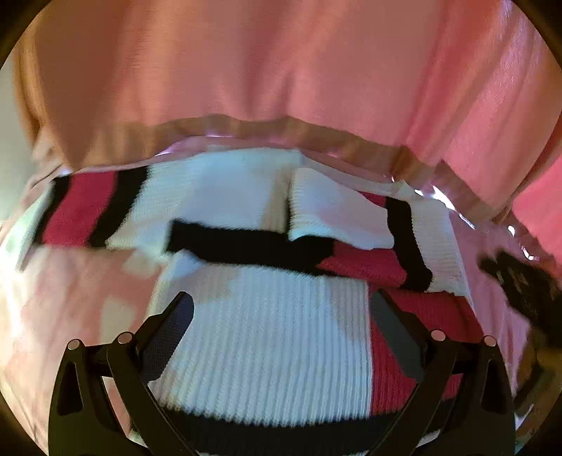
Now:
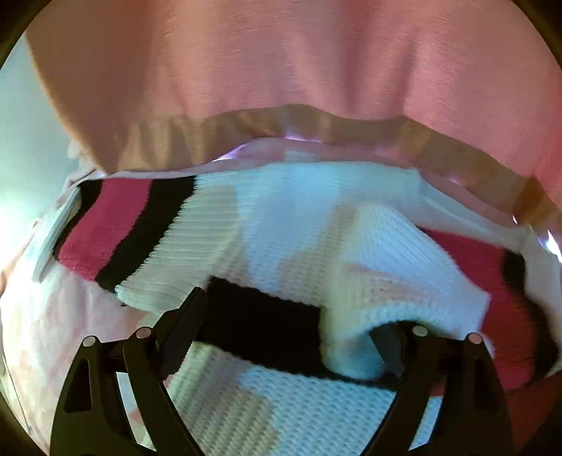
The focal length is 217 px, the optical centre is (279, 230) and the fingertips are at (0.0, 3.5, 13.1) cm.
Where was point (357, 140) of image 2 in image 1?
[256, 134]
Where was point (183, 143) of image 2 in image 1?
[136, 143]
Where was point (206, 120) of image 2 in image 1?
[156, 127]
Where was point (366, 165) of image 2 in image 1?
[263, 149]
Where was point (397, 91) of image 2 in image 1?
[282, 101]
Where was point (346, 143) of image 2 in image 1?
[248, 136]
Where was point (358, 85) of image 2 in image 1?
[255, 100]
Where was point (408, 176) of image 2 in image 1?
[292, 154]
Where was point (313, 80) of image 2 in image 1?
[226, 98]
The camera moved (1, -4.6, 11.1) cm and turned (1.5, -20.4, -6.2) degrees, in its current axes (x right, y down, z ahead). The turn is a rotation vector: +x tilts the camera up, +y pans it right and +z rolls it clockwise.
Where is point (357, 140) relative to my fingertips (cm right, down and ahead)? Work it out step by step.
Same point in image 1: (256, 134)
Lens distortion: too large to triangulate
Estimated depth: about 19.9 cm
Right of the camera: about 8.0 cm
Down from the camera: about -9.2 cm
From the fingertips = (right, down, depth) - fingertips = (8.0, -9.2, 19.9) - (0.0, 3.5, 13.1) = (8.0, -12.7, 6.8) cm
Is that point where the fingertips would close? no
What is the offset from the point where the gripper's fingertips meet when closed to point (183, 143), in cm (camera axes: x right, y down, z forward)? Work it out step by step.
Same point in image 1: (136, 143)
Lens distortion: too large to triangulate
Estimated depth: about 21.9 cm
Right of the camera: about -11.2 cm
Down from the camera: about -10.1 cm
From the fingertips = (right, down, depth) - fingertips = (-11.2, -10.1, 21.9) - (0.0, 3.5, 13.1) = (-11.2, -13.6, 8.8) cm
Is that point where the fingertips would close? no
